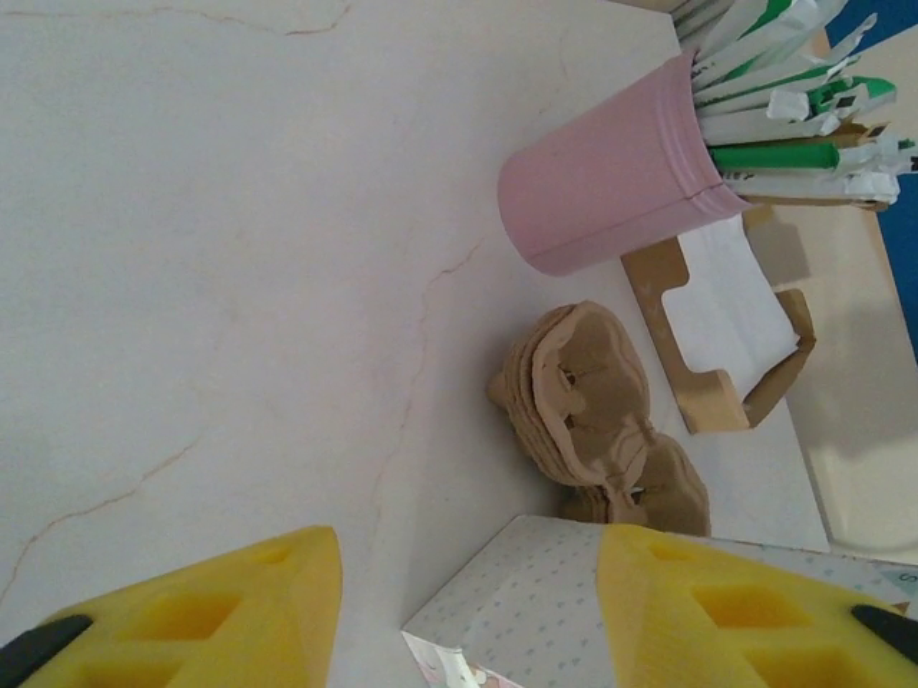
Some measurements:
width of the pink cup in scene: 95 millimetres
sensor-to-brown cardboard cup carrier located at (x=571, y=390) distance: 402 millimetres
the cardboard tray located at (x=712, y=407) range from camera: 501 millimetres
